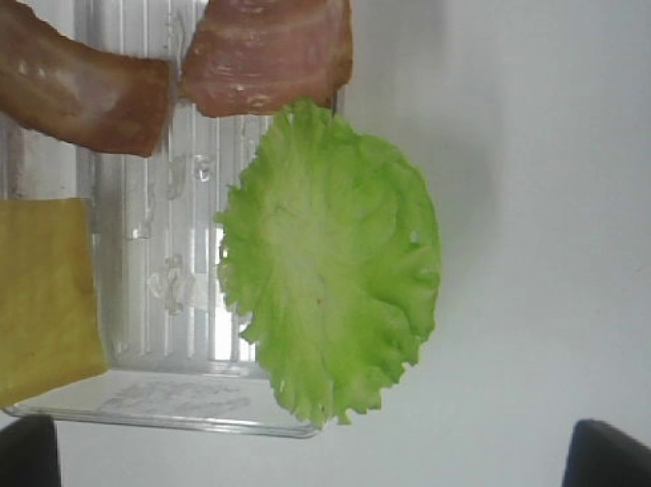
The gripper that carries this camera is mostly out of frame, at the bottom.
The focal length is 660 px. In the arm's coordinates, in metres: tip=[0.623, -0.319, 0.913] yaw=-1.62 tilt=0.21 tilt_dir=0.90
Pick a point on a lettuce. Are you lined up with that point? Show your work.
Lettuce: at (334, 259)
Going straight down, the gripper lands at: (359, 312)
Error right in the image ≈ -0.010 m
Error up in the image ≈ 0.016 m
Image right, in the arm's axes = (cos(yaw), sin(yaw)) = (cos(-1.62), sin(-1.62)) = (-0.049, -0.999)
Image up, in the arm's axes = (-sin(yaw), cos(yaw)) = (0.999, -0.049)
Move = error right * image right + error up * image up = -0.010 * (-0.049, -0.999) + 0.016 * (0.999, -0.049) = (0.016, 0.009) m
Target = tip + move = (0.623, -0.319) + (0.016, 0.009) = (0.639, -0.310) m
Distance to move = sqrt(0.016^2 + 0.009^2) = 0.018 m
Lined up (within 0.02 m)? 0.018 < 0.02, so yes
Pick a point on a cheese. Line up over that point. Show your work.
Cheese: at (9, 305)
Going straight down, the gripper lands at: (359, 312)
Error right in the image ≈ -0.134 m
Error up in the image ≈ -0.008 m
Image right, in the arm's axes = (cos(yaw), sin(yaw)) = (cos(-1.62), sin(-1.62)) = (-0.049, -0.999)
Image up, in the arm's axes = (-sin(yaw), cos(yaw)) = (0.999, -0.049)
Move = error right * image right + error up * image up = -0.134 * (-0.049, -0.999) + (-0.008) * (0.999, -0.049) = (-0.001, 0.134) m
Target = tip + move = (0.623, -0.319) + (-0.001, 0.134) = (0.622, -0.185) m
Distance to move = sqrt((-0.001)^2 + 0.134^2) = 0.134 m
Lined up to begin with (within 0.02 m)? 0.134 >= 0.02, so no
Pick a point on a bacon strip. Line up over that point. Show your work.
Bacon strip: at (36, 73)
Going straight down, the gripper lands at: (359, 312)
Error right in the image ≈ -0.133 m
Error up in the image ≈ 0.079 m
Image right, in the arm's axes = (cos(yaw), sin(yaw)) = (cos(-1.62), sin(-1.62)) = (-0.049, -0.999)
Image up, in the arm's axes = (-sin(yaw), cos(yaw)) = (0.999, -0.049)
Move = error right * image right + error up * image up = -0.133 * (-0.049, -0.999) + 0.079 * (0.999, -0.049) = (0.085, 0.129) m
Target = tip + move = (0.623, -0.319) + (0.085, 0.129) = (0.708, -0.190) m
Distance to move = sqrt(0.085^2 + 0.129^2) = 0.154 m
Lined up to begin with (within 0.02 m)? 0.154 >= 0.02, so no
